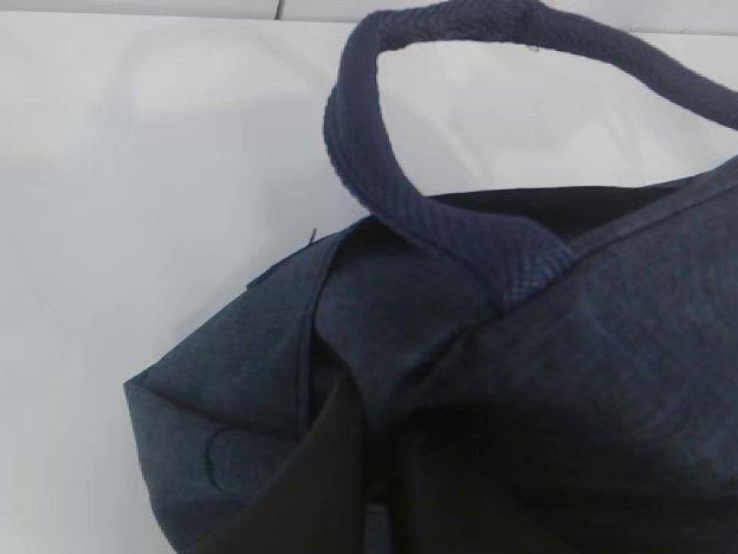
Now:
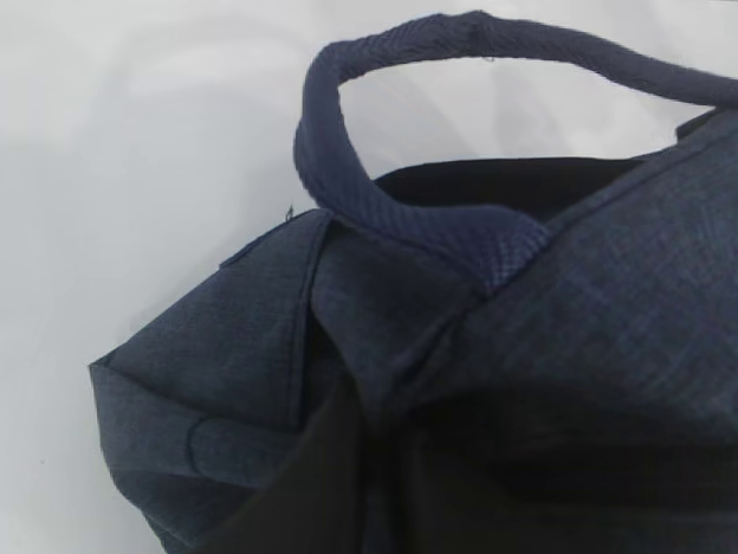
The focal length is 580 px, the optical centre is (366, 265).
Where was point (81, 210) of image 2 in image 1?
[113, 238]
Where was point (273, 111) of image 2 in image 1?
[292, 144]
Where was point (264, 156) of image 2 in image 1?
[283, 187]
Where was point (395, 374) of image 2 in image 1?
moved
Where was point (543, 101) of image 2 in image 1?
[548, 131]
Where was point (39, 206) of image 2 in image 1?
[75, 235]
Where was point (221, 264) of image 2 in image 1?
[248, 285]
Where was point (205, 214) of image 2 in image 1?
[228, 242]
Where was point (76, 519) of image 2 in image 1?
[108, 531]
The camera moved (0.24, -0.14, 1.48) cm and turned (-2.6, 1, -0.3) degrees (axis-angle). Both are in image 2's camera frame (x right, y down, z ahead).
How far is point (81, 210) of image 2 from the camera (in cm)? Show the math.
In image 1: (113, 238)
Lens distortion: small
With the camera's turn undone = (113, 238) rotated by (2.6, -1, 0.3) degrees = (100, 210)
Disparity in x = 100 - 81 = 19 px
Pixels from centre = 100 - 366 = -266 px
Depth = (focal length * move right - pixels from centre * move ahead) / disparity = (580 * 0.24 - (-266) * 1.48) / 19 = (139.2 - (-393.68)) / 19 = 532.88 / 19 = 28.0 cm
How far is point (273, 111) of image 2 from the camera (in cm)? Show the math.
In image 1: (292, 144)
Lens distortion: small
With the camera's turn undone = (292, 144) rotated by (2.6, -1, 0.3) degrees = (282, 116)
Disparity in x = 282 - 273 = 9 px, too small to triangulate
Depth ~ 33.4 cm
